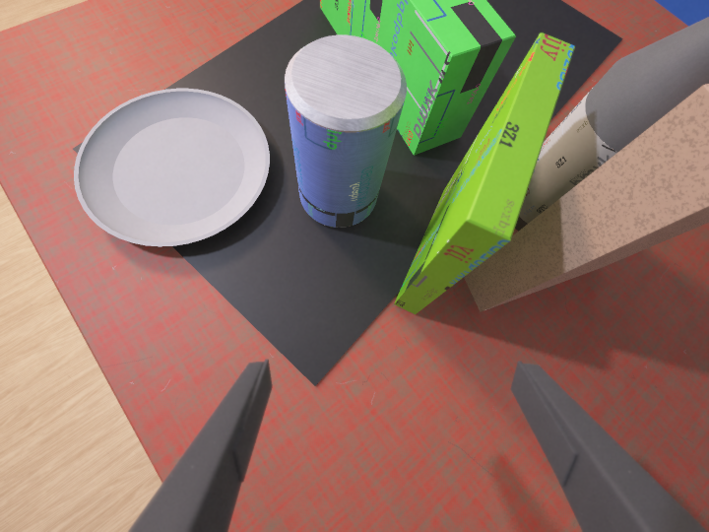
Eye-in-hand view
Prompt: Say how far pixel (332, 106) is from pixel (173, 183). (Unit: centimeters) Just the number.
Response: 17.7

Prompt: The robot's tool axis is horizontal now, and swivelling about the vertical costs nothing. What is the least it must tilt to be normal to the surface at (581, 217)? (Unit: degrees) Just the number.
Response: 0

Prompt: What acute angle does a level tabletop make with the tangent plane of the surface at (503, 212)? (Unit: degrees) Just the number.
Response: 0

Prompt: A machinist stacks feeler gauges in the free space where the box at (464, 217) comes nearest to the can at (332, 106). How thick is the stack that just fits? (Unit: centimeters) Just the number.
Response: 4.8

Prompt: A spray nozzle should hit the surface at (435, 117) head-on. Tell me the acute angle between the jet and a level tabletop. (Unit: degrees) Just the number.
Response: 0

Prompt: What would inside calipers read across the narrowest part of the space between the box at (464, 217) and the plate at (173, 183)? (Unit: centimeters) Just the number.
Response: 13.4

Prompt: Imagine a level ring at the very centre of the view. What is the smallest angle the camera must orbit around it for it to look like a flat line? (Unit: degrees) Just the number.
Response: 70

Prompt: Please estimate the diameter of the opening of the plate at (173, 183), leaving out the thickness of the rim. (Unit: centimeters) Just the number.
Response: 14.4

